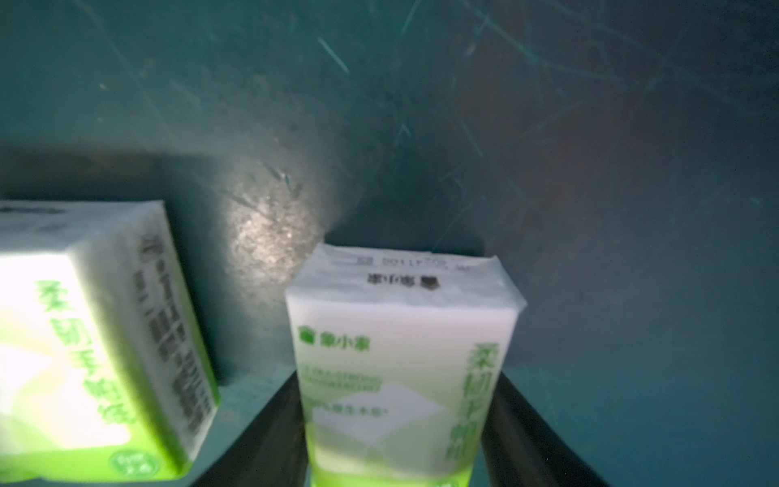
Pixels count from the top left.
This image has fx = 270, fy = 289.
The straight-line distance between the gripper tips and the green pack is 4 centimetres.
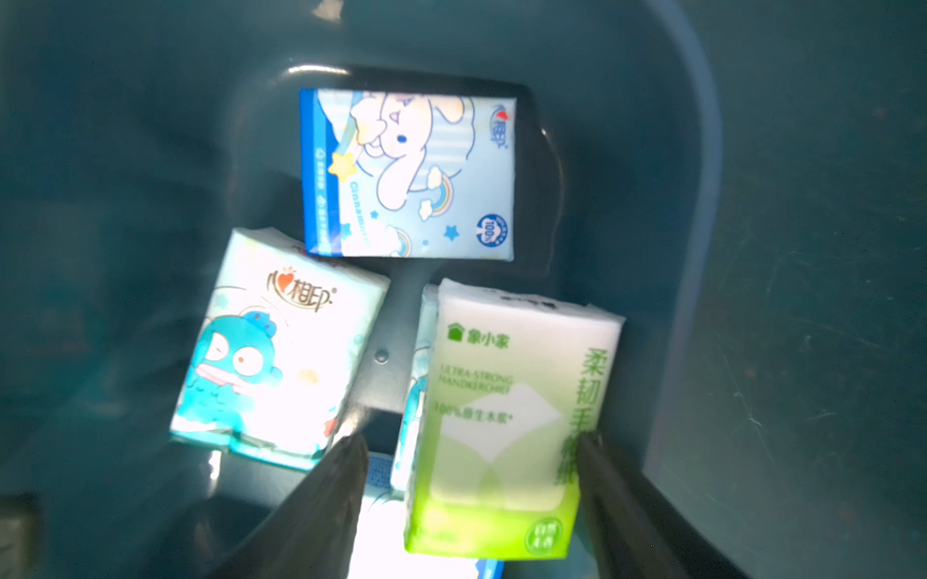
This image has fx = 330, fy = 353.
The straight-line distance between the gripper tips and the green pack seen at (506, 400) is 2 centimetres.
